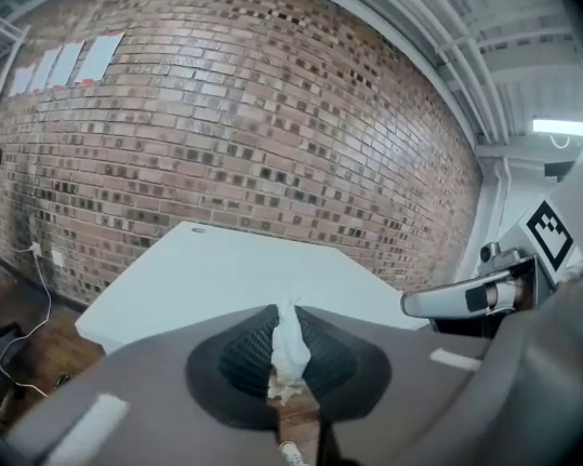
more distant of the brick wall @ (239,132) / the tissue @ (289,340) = brick wall
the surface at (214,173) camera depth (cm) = 61.9
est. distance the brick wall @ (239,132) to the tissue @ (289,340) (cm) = 74.2
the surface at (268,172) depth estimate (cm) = 69.4
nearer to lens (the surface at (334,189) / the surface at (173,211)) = surface at (173,211)
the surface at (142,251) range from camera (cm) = 59.4
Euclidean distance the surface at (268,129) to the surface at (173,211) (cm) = 55.5
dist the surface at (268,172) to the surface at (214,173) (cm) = 23.6
